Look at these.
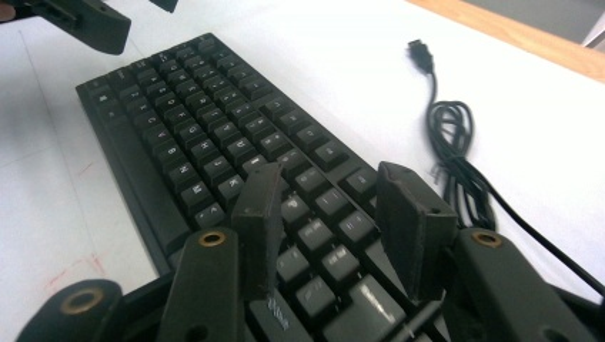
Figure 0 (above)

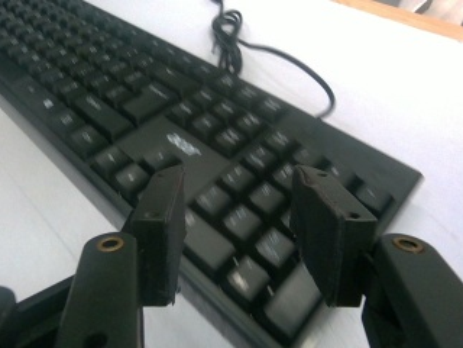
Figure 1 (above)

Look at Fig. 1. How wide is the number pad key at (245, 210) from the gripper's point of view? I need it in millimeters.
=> 14
